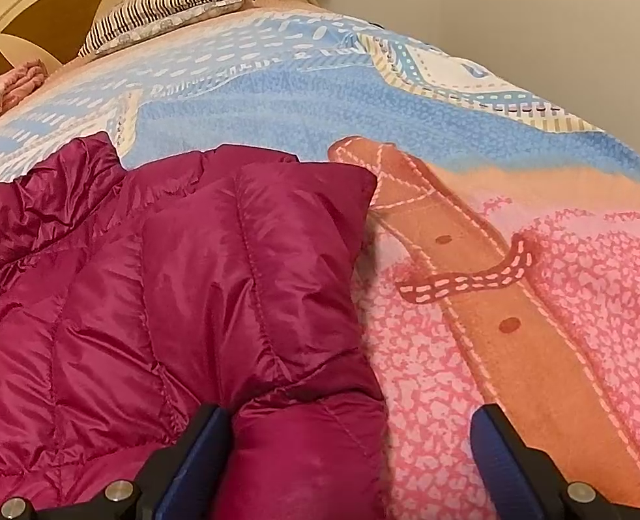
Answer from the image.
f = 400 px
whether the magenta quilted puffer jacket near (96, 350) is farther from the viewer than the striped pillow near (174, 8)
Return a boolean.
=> False
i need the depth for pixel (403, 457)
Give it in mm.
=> Roughly 101 mm
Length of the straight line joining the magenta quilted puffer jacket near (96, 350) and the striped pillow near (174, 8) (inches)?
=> Roughly 52.0 in
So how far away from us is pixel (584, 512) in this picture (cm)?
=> Roughly 5.3 cm
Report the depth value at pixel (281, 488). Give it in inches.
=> Roughly 3.1 in
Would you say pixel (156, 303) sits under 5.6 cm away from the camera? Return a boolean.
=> False
